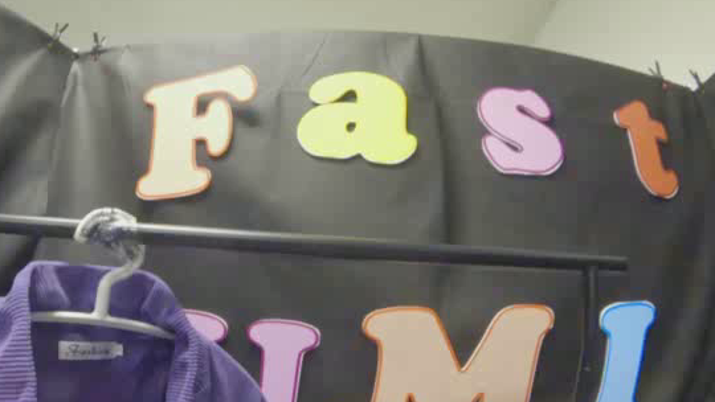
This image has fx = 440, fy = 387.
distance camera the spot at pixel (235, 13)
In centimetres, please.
104.3

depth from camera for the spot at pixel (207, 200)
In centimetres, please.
76.7

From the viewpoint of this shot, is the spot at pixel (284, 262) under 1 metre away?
Yes.

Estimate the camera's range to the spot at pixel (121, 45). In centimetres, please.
97.7

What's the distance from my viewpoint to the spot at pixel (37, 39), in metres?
0.814

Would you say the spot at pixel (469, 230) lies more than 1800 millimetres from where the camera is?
No.

